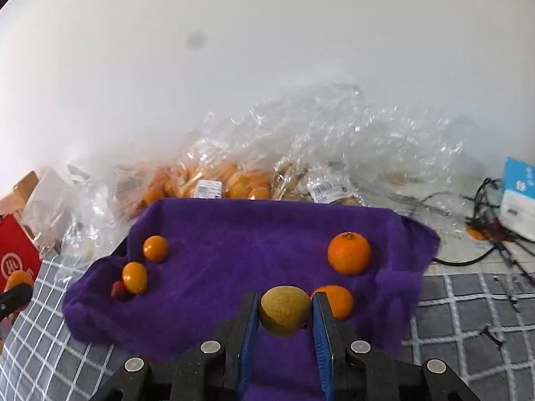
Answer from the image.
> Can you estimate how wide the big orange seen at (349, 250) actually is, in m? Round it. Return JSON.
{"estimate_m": 0.04}
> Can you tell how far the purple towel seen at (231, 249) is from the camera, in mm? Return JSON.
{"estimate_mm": 292}
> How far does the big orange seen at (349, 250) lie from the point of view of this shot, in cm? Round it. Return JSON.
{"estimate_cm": 22}
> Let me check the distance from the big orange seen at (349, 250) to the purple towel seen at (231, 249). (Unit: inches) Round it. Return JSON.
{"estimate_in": 5}
